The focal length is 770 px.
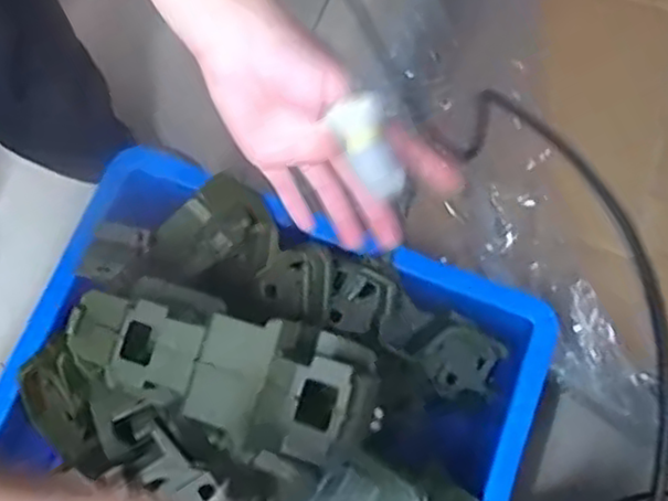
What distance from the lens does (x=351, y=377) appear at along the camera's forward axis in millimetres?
430

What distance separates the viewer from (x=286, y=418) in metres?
0.424

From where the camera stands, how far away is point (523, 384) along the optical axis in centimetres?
60.7

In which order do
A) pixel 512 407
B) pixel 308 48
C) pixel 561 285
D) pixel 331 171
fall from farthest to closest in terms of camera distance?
pixel 561 285 → pixel 512 407 → pixel 331 171 → pixel 308 48

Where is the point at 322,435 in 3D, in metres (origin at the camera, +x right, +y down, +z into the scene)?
(-0.006, 0.102, 0.421)

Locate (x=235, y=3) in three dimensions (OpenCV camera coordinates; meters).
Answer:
(-0.048, -0.120, 0.371)

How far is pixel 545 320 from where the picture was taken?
61.1 cm

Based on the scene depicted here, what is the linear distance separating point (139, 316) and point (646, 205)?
59.9 cm

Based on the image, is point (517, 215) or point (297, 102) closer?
point (297, 102)

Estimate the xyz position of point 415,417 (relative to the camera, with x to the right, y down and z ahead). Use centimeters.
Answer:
(6.3, 12.9, 59.3)

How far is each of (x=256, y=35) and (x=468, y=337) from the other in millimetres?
342

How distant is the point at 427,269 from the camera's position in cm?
62.8

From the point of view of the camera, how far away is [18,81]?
803mm

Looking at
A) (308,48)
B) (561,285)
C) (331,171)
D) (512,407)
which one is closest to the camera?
(308,48)

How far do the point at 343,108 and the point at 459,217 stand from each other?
0.471m

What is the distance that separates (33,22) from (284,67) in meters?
0.516

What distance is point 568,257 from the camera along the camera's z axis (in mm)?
791

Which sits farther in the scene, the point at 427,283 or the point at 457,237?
the point at 457,237

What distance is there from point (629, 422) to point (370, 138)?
51.5 centimetres

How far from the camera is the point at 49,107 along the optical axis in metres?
0.827

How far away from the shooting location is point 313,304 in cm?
55.9

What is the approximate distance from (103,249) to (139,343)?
0.167 meters

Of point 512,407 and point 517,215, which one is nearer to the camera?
point 512,407
